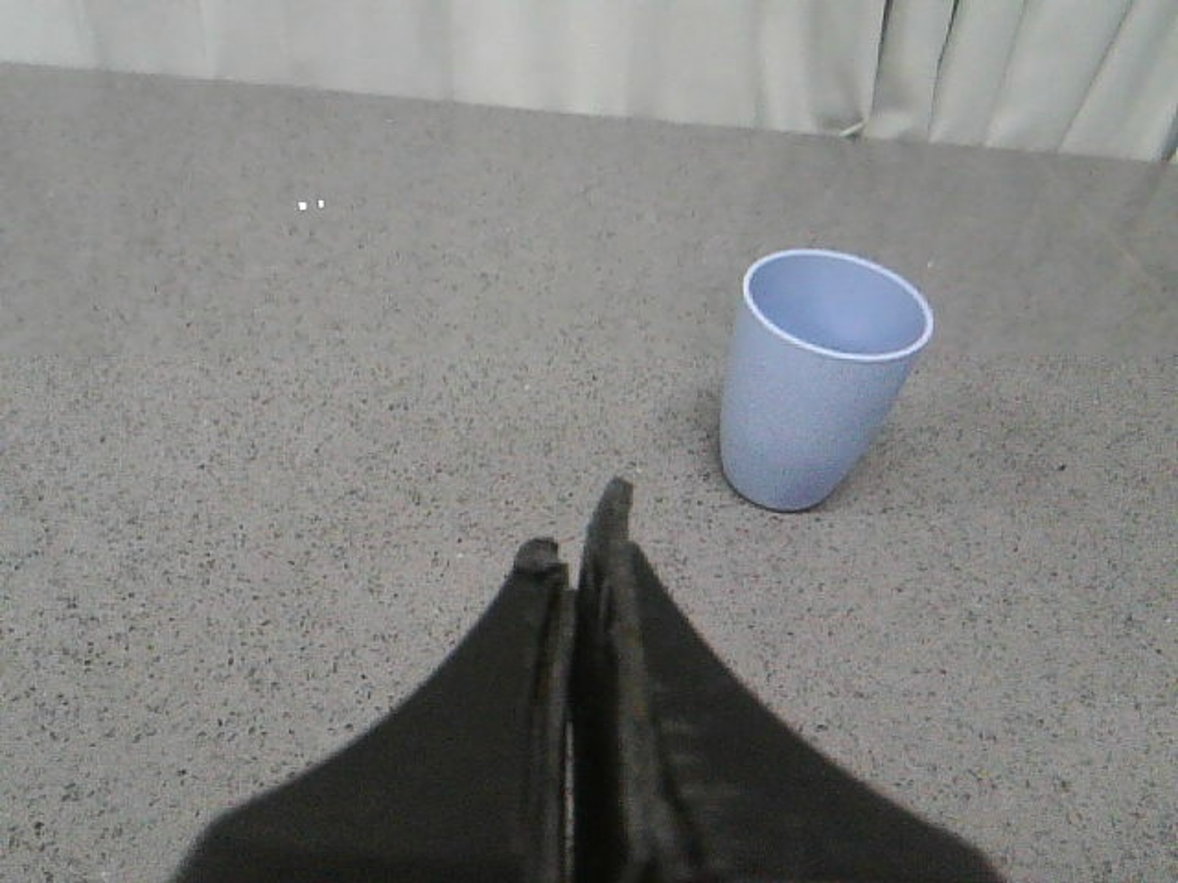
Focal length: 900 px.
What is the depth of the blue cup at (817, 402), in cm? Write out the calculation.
Actual size ≈ 11.8 cm
Endpoints: (795, 509), (849, 254)
Apparent size = √((849 - 795)² + (509 - 254)²) = 261 px
Depth = focal length × actual size / apparent size = 900 × 11.8 / 261 = 40.7 cm
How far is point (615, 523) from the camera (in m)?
0.123
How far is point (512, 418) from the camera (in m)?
0.455
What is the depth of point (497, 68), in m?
0.717
